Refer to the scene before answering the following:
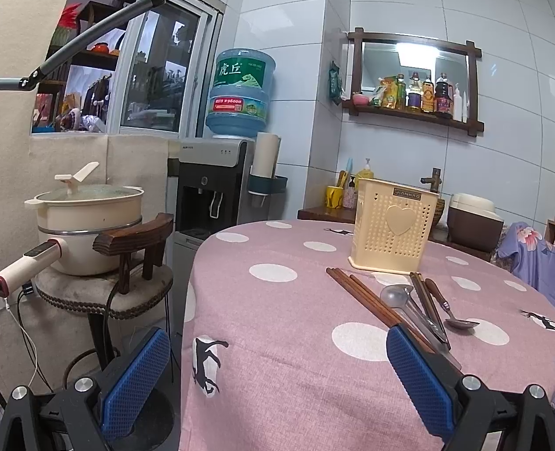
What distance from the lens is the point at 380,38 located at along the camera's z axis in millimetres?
1177

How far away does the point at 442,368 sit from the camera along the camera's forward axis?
2.73 inches

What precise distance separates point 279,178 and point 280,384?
3.028ft

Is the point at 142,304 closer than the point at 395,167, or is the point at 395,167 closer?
the point at 142,304

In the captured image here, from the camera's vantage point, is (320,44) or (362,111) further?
(362,111)

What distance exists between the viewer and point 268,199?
1.192 metres

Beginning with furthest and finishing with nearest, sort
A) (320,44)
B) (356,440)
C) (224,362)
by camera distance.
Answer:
(320,44) > (224,362) > (356,440)

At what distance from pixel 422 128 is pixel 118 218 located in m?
1.387

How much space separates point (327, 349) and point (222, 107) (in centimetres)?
99.4

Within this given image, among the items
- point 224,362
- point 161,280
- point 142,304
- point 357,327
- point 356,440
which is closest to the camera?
point 356,440

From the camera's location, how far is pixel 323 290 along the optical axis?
1.134ft

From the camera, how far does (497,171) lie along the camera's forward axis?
3.380ft

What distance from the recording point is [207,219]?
1.090 m

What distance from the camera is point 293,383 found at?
0.594 ft

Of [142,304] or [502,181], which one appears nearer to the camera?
[142,304]

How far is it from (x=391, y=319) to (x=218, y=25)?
57.28 inches

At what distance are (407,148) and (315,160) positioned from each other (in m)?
0.526

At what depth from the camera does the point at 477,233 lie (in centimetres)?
75.1

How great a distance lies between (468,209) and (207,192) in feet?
3.261

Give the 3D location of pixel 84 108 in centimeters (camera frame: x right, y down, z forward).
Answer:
(-79.6, -50.9, 83.5)

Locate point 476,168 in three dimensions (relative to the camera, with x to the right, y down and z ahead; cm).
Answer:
(101.4, -32.0, 109.0)

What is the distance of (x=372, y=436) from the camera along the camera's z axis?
0.444 ft

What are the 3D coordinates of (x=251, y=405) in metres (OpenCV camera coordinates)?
(-0.020, 0.134, 0.170)
